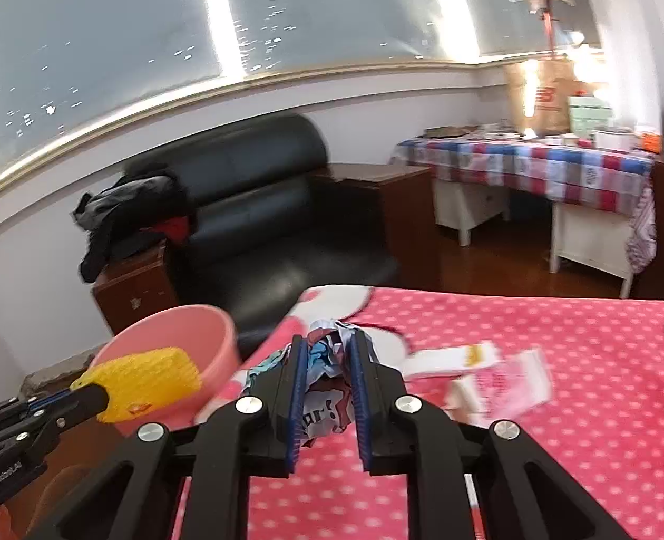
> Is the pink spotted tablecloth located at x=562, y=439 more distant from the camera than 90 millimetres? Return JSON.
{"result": true}
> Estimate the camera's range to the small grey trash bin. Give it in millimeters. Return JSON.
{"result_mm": null}
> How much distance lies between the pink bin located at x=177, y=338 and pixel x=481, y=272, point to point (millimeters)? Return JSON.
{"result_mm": 1247}
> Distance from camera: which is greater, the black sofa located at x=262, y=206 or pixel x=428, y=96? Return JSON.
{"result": "pixel x=428, y=96"}
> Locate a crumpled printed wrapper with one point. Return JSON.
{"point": [325, 386]}
